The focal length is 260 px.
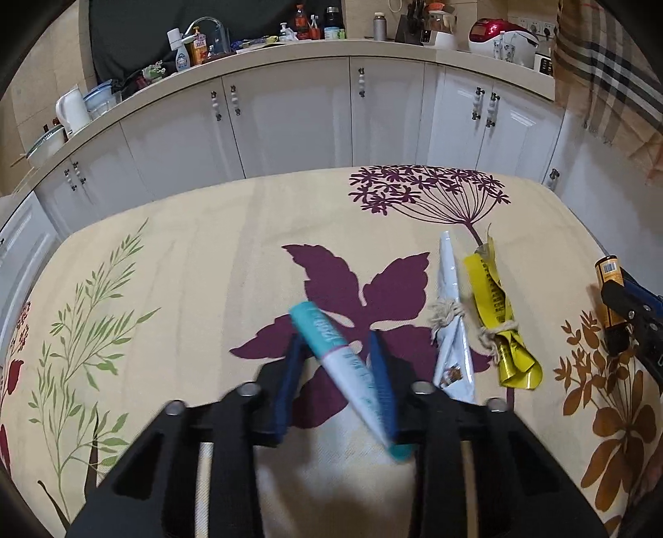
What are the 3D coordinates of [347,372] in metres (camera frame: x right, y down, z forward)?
(0.005, 0.042, 0.108)

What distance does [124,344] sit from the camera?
0.13m

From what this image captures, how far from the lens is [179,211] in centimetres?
22.4

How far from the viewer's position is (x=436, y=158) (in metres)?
0.95

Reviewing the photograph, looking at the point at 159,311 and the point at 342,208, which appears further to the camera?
the point at 342,208

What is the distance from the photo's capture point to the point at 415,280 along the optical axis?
15.3 centimetres

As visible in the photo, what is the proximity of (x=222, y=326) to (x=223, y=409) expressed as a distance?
8.0cm

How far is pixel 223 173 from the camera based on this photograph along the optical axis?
0.88 metres

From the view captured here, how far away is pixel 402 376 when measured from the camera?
0.289 feet

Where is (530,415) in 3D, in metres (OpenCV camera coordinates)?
(0.105, 0.074, 0.091)

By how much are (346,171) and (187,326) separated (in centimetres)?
20.0

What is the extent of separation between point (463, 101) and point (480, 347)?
910mm

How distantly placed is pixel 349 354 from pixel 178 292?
5.05 inches

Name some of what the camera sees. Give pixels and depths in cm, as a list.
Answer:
- teal tube (348, 373): 10.8 cm

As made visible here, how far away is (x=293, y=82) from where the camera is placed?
2.212 feet

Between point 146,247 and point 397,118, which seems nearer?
point 146,247

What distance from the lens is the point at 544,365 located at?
0.350ft

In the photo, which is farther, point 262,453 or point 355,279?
point 355,279
